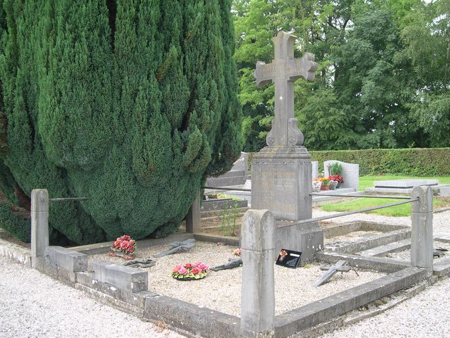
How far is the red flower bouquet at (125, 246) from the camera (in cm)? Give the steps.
Opposite edges: (111, 246), (136, 246)
Actual size ≈ 35.4 cm
Apparent size = 136 − 111 = 25 px
Focal length ≈ 440 px
Distance = focal length × actual size / apparent size = 440 × 35.4 / 25 = 623.0 cm
